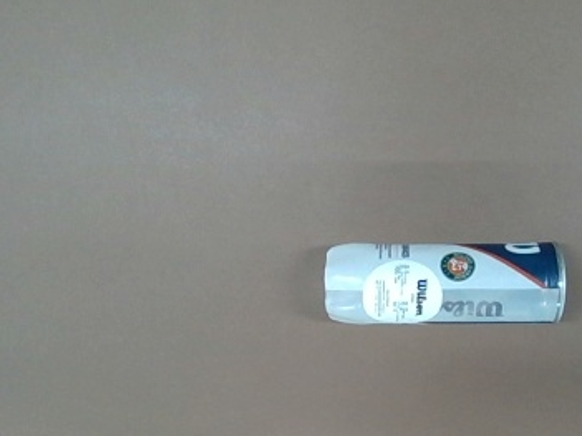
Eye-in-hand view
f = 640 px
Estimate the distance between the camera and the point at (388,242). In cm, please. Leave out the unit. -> 62.9
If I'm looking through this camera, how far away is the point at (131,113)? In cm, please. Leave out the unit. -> 65.9
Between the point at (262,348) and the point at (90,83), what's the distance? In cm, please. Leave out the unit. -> 30.7
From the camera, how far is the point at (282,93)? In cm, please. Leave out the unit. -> 63.6
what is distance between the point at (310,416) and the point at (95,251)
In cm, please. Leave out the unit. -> 27.5
